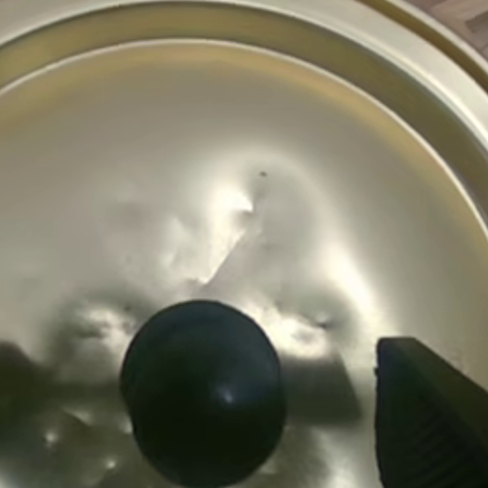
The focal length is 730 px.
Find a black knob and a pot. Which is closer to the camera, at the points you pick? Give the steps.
Black knob: pixel (203, 375), depth ~ 11.7 cm
Pot: pixel (115, 132), depth ~ 13.8 cm
Compare the depths: 11.7 < 13.8
Closer: black knob
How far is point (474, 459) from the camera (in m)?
0.076
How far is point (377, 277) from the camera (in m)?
0.139
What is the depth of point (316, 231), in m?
0.138
